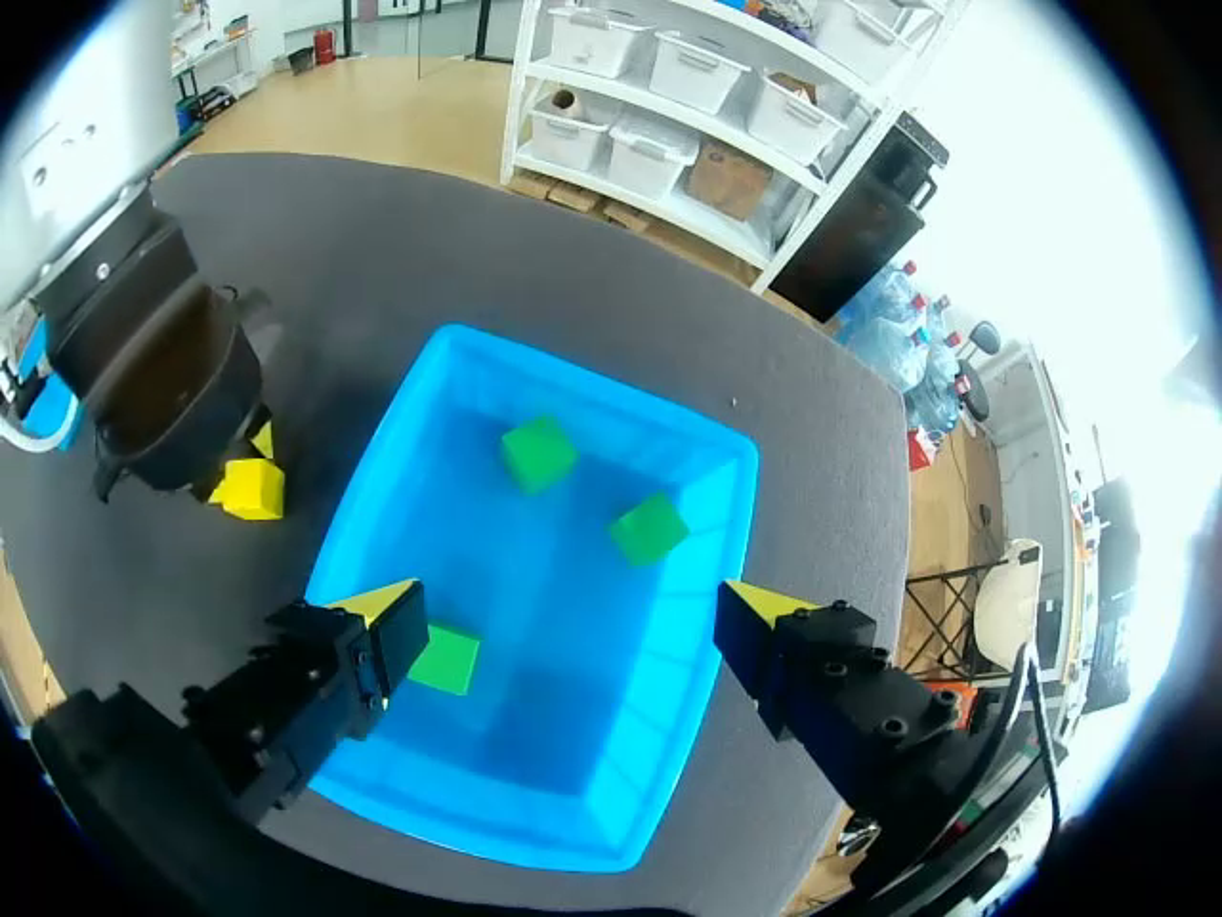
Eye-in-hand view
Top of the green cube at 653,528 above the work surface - 3.9 cm
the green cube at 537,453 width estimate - 3.4 cm
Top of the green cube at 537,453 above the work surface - 3.6 cm
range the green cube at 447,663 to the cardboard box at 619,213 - 153.8 cm
